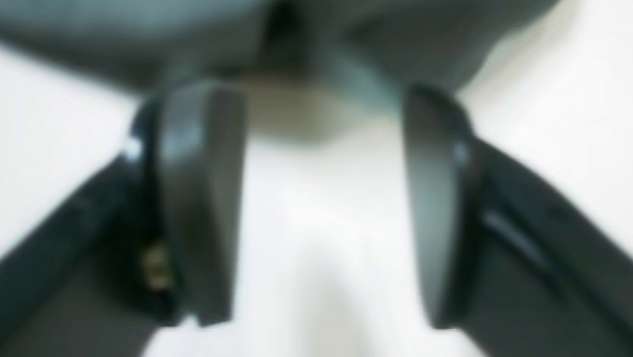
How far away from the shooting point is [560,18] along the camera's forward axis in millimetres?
165

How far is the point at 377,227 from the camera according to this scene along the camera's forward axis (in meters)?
0.162

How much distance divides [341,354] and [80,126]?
9.7 centimetres

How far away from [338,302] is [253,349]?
1.06 inches

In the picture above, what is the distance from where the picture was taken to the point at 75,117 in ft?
0.533

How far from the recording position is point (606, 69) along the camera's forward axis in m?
0.164

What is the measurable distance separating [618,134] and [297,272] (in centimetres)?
10.0

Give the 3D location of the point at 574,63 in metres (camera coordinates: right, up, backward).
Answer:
(0.075, 0.033, -0.164)

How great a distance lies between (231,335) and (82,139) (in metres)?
0.069

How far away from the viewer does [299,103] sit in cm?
16.3

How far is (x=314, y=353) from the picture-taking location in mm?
160

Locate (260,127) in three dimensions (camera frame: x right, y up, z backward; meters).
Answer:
(-0.016, 0.015, -0.162)

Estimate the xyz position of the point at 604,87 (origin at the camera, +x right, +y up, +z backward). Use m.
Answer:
(0.083, 0.026, -0.164)

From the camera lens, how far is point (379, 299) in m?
0.161

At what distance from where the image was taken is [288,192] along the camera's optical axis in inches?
6.40

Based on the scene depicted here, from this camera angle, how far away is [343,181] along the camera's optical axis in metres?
0.163
